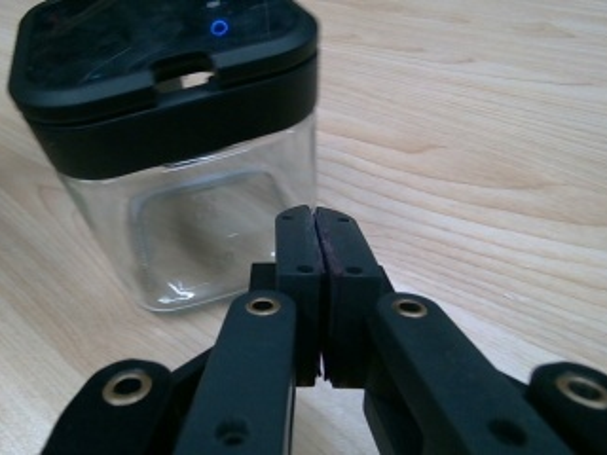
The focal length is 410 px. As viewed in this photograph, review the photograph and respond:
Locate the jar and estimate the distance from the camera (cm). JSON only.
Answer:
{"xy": [183, 143], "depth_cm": 10.3}

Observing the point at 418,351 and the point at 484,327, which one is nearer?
the point at 418,351

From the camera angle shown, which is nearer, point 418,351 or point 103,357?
point 418,351

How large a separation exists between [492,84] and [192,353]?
22.3 centimetres

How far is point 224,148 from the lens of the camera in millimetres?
108

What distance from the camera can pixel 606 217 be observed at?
173mm

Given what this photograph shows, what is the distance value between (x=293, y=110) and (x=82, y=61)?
0.054 meters

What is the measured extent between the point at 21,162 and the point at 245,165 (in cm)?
16.6

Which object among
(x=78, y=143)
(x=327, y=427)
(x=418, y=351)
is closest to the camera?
(x=418, y=351)

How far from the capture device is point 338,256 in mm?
84

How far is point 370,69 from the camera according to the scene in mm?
264

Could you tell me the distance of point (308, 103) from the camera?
0.349 feet

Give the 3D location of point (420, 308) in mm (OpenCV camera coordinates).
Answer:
(20, 14, 74)

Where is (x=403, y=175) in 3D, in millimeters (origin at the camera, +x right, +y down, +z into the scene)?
(46, -24, 194)

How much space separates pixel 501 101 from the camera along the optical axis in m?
0.234

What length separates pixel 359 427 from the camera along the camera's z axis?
0.119 meters

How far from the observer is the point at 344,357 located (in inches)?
3.13
